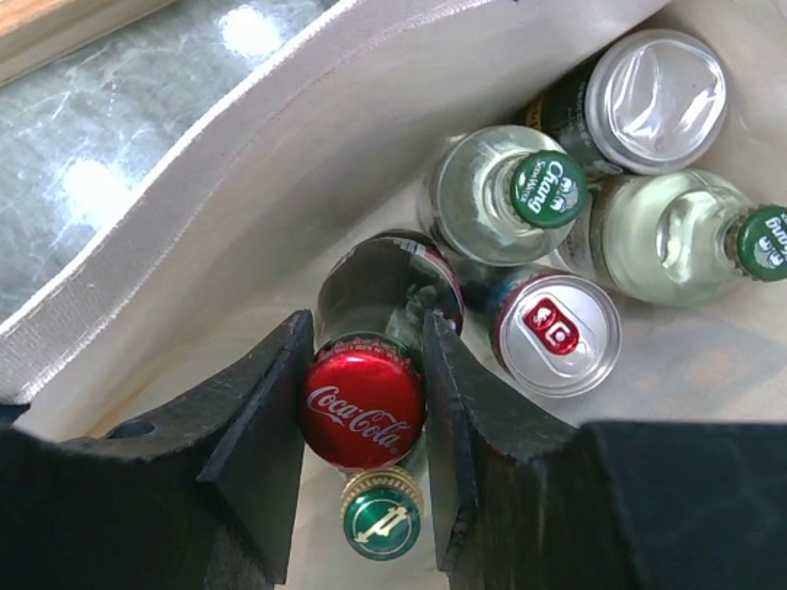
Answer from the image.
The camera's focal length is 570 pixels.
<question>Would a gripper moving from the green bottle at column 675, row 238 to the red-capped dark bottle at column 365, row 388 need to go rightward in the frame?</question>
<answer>no</answer>
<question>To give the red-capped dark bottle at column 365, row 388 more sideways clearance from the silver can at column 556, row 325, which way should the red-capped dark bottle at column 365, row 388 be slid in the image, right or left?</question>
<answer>left</answer>
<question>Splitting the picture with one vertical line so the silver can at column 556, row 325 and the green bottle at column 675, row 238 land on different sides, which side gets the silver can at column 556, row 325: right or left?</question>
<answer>left</answer>
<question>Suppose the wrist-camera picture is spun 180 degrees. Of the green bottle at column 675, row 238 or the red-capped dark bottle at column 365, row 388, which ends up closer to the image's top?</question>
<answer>the red-capped dark bottle</answer>
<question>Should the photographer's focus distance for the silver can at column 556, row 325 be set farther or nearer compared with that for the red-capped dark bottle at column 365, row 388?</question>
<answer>farther</answer>
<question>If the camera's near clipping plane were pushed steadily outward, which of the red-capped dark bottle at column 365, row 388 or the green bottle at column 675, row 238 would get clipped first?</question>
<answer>the red-capped dark bottle</answer>
